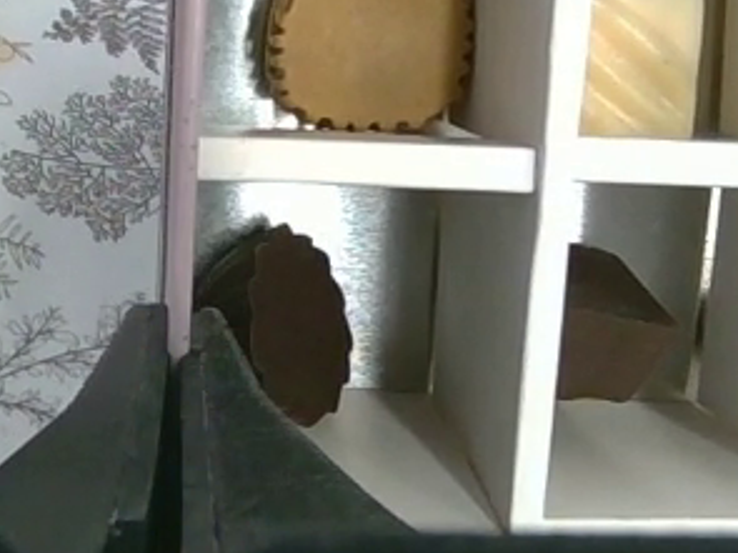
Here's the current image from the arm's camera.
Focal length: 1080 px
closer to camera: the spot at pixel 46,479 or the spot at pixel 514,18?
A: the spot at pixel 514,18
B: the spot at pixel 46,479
B: the spot at pixel 46,479
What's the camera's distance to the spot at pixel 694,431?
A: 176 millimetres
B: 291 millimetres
A: 176 millimetres
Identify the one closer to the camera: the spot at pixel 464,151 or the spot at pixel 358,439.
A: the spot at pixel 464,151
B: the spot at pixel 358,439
A: the spot at pixel 464,151
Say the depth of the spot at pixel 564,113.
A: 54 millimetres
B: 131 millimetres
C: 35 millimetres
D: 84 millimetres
B: 131 millimetres
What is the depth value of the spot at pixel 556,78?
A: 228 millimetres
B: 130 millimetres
B: 130 millimetres
